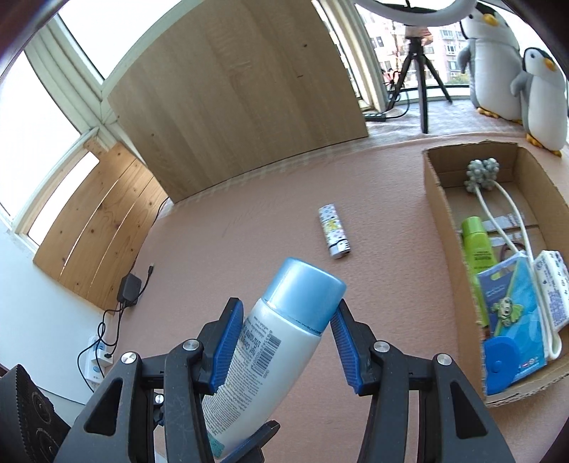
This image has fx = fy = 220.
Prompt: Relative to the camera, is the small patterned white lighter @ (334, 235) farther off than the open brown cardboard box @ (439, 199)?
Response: yep

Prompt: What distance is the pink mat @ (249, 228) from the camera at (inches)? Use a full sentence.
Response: From the viewpoint of this photo, the pink mat @ (249, 228) is 14.0 in away.

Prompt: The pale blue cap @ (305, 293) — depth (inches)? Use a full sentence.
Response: The camera is separated from the pale blue cap @ (305, 293) by 3.7 in.

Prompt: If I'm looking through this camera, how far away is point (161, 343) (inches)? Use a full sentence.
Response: Point (161, 343) sits 11.8 in from the camera.

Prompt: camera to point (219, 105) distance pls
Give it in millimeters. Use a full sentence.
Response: The z-distance from the camera to point (219, 105) is 367 mm.

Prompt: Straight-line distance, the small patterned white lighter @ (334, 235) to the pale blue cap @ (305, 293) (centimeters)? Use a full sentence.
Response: As the crow flies, the small patterned white lighter @ (334, 235) to the pale blue cap @ (305, 293) is 17.6 cm.

